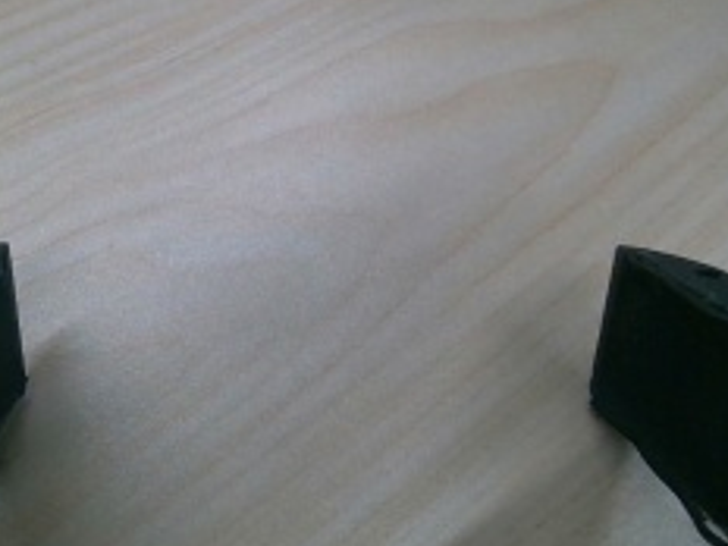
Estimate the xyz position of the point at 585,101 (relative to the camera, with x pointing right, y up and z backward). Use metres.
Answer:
(0.040, 0.032, -0.132)

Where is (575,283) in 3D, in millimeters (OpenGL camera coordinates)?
(33, -2, -115)

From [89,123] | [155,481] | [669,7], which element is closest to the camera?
[155,481]

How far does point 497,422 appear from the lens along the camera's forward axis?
0.340 feet

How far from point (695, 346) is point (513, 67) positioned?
7.2 centimetres

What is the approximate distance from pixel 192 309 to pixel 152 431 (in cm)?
2.0

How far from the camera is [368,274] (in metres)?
0.111

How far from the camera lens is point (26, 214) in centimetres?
10.6

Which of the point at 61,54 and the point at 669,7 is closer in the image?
the point at 61,54

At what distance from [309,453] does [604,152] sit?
0.245ft

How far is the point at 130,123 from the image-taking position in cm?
11.7

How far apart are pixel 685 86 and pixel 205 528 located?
11.6cm

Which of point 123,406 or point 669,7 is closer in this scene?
point 123,406

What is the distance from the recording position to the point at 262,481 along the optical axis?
0.310 ft

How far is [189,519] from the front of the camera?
91mm

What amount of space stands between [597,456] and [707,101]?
0.237ft

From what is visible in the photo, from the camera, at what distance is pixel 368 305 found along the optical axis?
108mm

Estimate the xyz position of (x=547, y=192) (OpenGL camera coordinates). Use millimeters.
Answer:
(30, 14, -122)

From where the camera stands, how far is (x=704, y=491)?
79 millimetres

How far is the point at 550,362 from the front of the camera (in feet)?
0.357

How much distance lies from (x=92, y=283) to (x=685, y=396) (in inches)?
3.19

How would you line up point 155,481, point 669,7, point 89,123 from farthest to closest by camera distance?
1. point 669,7
2. point 89,123
3. point 155,481
